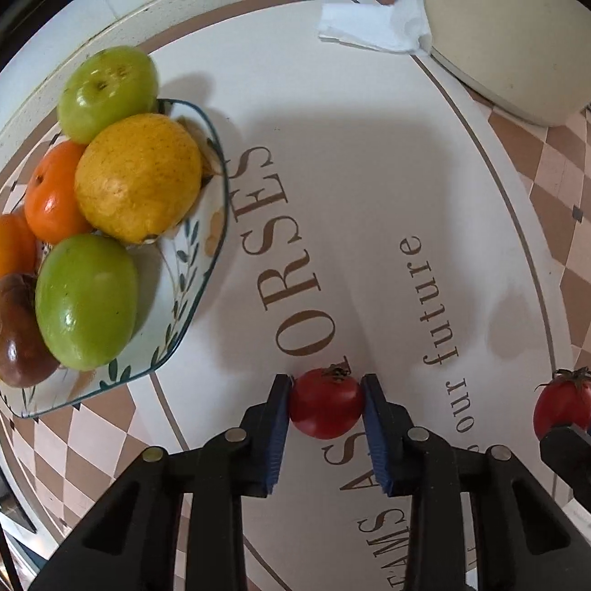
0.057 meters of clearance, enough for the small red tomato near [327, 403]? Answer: yes
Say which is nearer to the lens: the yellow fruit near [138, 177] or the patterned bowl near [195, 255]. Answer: the yellow fruit
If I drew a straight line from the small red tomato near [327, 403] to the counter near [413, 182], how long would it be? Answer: 0.121 meters
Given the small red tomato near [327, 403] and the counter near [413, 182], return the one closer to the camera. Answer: the small red tomato
